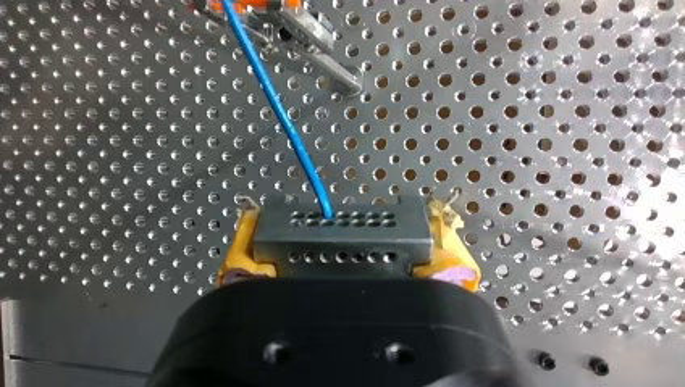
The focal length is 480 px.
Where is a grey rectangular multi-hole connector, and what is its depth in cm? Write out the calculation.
Position in the image: (374, 242)
Opposite edges: (253, 243), (431, 235)
Apparent size = sqrt((431 - 253)^2 + (243 - 235)^2) = 178 px
Real size ≈ 4.3 cm
Depth = focal length * real size / apparent size = 480 * 4.3 / 178 = 11.6 cm
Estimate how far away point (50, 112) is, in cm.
37.5
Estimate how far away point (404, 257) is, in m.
0.118
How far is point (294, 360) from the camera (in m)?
0.073
